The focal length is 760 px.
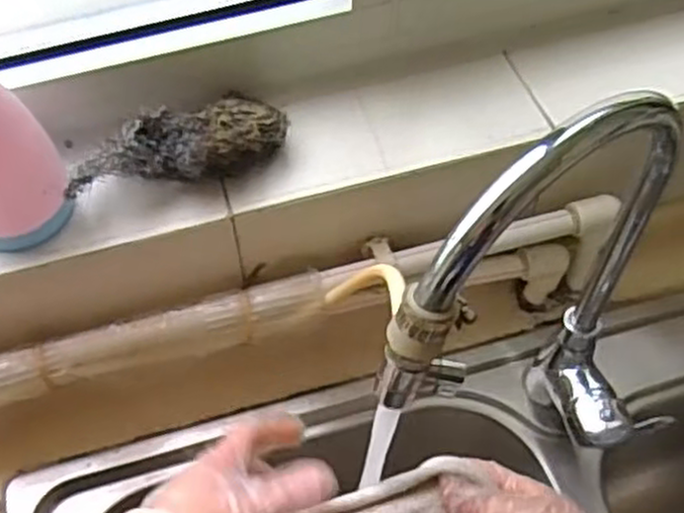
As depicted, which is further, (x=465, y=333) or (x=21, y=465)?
(x=465, y=333)

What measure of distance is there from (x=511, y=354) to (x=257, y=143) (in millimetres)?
308

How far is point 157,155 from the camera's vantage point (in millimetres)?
536

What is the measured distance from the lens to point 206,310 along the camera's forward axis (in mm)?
566

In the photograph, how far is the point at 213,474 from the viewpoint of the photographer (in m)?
0.437

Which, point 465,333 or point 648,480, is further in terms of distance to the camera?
point 648,480

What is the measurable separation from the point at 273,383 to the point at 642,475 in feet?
1.372

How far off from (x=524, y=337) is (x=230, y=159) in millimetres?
319

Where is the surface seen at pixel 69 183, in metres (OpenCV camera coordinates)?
(-0.188, -0.051, 0.517)

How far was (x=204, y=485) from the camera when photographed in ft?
1.407

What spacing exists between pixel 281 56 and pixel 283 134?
7.8 cm

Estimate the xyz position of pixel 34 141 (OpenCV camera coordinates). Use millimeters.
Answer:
(-203, -76, 495)

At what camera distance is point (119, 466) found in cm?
59.7

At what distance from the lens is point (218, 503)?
1.367 ft

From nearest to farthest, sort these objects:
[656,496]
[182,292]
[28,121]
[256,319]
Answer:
1. [28,121]
2. [256,319]
3. [182,292]
4. [656,496]

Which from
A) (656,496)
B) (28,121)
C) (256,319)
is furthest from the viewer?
(656,496)

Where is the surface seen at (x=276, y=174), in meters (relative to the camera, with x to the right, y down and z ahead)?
(-0.049, -0.061, 0.571)

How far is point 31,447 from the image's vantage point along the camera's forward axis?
1.961 feet

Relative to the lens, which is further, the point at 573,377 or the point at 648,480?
the point at 648,480

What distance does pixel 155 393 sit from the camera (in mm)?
621

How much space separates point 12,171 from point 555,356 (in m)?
0.423

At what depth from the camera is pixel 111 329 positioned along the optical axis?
1.812 ft

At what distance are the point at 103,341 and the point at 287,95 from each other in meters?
0.245
